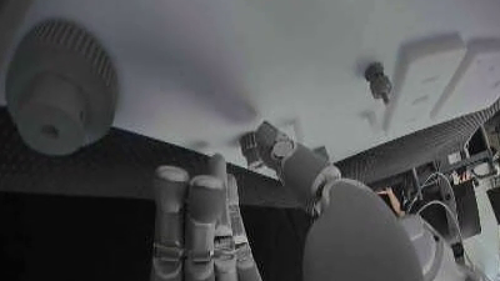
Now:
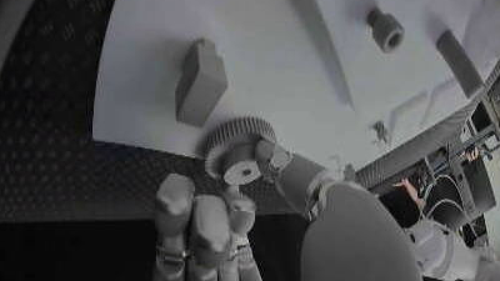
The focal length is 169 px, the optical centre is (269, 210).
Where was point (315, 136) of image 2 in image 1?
[227, 53]
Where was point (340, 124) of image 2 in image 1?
[286, 30]
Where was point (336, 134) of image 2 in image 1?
[283, 60]
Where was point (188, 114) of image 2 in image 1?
moved
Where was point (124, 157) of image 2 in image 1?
moved
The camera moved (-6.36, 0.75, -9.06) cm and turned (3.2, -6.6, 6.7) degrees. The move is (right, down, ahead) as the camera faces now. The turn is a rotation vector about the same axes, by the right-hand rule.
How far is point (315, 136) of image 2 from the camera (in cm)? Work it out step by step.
Match in image 1: (227, 53)
Lens distortion: too large to triangulate
Estimated depth ≈ 15.8 cm
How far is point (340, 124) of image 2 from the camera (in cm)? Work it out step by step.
Match in image 1: (286, 30)
Lens distortion: too large to triangulate
Estimated depth ≈ 15.1 cm
